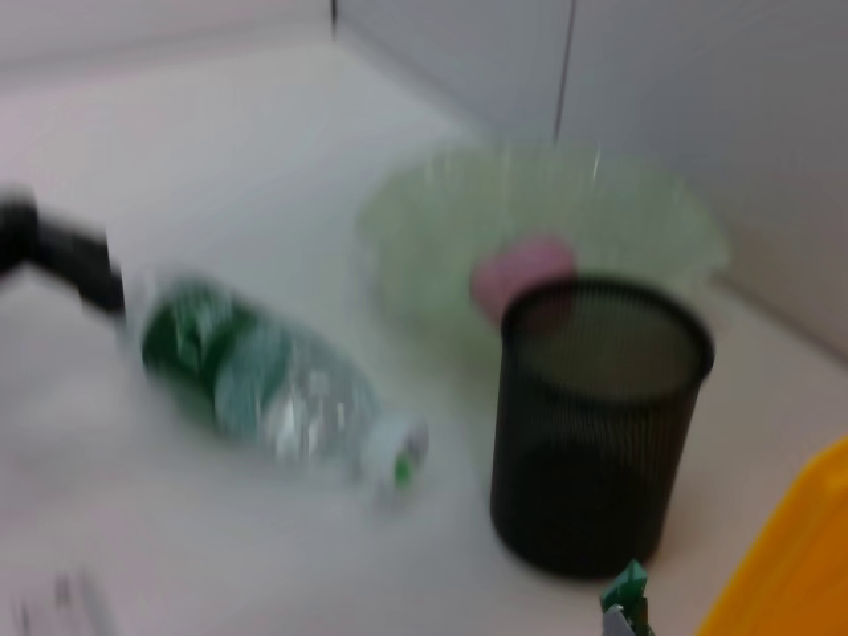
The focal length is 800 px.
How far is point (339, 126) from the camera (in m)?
0.74
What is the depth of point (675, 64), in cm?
50.8
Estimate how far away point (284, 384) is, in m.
0.38
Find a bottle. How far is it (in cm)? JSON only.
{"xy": [272, 383], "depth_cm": 37.6}
